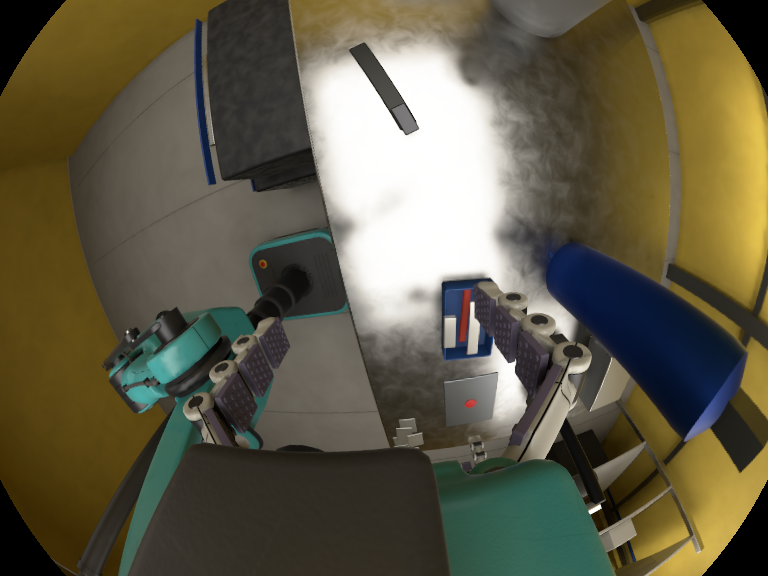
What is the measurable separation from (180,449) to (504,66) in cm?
85.3

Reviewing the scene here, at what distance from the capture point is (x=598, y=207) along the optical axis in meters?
0.543

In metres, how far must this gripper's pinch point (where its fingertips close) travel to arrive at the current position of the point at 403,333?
0.597

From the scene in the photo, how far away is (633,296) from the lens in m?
0.326

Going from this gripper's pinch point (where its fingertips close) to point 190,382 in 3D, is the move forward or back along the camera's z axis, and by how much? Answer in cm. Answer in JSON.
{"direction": "forward", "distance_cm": 3.8}

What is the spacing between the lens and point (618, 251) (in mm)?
586

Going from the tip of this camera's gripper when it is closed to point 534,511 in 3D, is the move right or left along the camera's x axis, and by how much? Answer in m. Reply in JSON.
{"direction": "right", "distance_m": 0.027}

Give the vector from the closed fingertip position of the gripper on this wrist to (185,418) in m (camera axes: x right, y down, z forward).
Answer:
(-0.160, 0.091, 0.002)

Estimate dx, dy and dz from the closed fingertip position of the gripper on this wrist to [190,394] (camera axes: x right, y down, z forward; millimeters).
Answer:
(-187, 88, 42)

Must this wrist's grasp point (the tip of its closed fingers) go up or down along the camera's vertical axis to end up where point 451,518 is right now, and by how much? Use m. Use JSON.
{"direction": "down", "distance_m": 0.017}

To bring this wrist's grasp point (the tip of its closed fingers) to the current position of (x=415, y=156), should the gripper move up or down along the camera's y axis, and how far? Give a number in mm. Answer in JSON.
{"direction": "up", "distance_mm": 322}

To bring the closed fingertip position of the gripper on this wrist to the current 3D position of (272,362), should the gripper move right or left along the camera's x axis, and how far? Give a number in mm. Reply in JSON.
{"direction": "left", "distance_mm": 58}

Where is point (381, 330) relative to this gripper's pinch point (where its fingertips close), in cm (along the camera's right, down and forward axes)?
(-0.3, 10.4, 58.3)

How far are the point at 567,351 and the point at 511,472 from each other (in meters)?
0.057

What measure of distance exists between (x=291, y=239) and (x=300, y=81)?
0.879 meters

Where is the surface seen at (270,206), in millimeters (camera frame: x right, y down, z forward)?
(-696, -500, 1429)

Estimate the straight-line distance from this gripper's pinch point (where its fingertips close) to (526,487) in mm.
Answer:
124

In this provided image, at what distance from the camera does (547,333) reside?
86mm

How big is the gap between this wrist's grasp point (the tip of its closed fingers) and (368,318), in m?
0.575

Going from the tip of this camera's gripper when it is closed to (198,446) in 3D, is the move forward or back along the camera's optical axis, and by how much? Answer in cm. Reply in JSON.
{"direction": "back", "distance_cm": 12.6}
